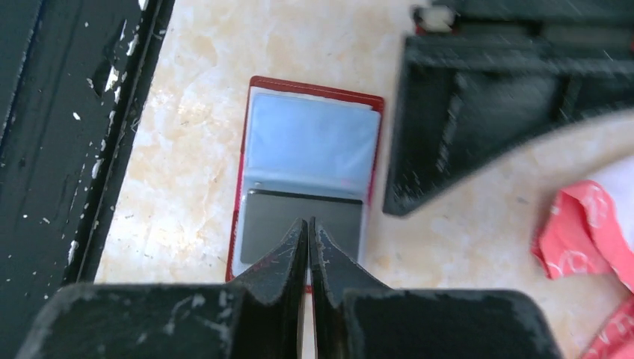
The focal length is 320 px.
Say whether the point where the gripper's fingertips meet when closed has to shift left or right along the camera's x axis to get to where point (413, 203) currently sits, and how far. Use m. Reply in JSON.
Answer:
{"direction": "right", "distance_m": 0.052}

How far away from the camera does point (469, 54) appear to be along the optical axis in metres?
0.117

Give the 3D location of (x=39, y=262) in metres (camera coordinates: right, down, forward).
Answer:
(-0.201, 0.058, 0.232)

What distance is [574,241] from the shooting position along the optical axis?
0.872ft

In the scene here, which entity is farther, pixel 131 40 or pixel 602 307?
pixel 602 307

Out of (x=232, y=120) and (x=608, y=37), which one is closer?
(x=608, y=37)

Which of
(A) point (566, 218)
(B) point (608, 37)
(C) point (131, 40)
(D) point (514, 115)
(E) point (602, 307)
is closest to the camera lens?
(B) point (608, 37)

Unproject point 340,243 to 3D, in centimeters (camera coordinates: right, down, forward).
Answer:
(1.7, 4.6, 24.0)

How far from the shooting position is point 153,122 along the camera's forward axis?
0.777 ft

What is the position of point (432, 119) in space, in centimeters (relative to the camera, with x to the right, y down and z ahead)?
(5.0, -2.7, 14.1)

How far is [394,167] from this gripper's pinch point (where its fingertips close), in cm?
5.0

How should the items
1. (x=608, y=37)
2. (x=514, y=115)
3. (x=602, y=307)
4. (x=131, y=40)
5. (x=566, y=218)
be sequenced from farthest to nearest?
(x=602, y=307) > (x=566, y=218) > (x=131, y=40) > (x=514, y=115) > (x=608, y=37)

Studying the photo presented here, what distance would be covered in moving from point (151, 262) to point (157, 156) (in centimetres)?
8.0

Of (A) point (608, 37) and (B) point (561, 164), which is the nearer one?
(A) point (608, 37)

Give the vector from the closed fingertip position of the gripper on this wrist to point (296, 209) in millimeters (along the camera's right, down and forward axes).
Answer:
(-11, 0, 87)

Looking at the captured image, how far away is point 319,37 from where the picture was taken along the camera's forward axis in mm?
246

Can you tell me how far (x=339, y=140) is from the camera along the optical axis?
239 millimetres

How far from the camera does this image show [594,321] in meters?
0.287

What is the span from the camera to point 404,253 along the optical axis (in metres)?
0.264

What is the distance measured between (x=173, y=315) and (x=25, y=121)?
0.908ft

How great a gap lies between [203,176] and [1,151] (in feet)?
0.449

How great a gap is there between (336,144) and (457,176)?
0.352 feet

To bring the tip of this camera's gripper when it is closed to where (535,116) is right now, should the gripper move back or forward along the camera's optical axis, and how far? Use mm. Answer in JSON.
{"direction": "back", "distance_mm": 21}

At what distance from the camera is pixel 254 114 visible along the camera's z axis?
232 millimetres

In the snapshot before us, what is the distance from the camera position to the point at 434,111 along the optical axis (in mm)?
139

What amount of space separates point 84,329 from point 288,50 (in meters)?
0.242

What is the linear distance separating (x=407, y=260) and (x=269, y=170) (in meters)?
0.134
